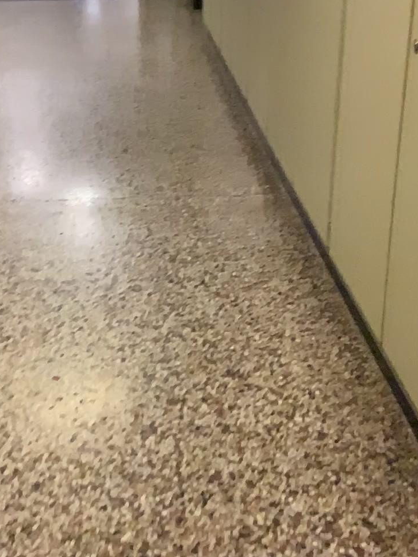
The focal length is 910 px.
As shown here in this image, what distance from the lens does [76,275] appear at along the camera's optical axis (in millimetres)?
3241

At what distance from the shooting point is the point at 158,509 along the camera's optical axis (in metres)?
2.12

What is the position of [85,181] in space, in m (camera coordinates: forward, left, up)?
(4.09, 0.56, 0.44)

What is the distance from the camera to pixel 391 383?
2547 millimetres

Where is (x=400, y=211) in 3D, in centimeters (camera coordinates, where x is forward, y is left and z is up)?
(226, -47, 16)

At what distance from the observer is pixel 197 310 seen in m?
3.01

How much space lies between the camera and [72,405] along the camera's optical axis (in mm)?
2511

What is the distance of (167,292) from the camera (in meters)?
3.12

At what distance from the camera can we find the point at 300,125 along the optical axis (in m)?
3.40

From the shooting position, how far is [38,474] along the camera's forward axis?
87.8 inches

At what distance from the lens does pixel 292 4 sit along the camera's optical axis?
11.4 ft

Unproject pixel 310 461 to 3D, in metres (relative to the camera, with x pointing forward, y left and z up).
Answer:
(2.29, -0.25, -0.45)
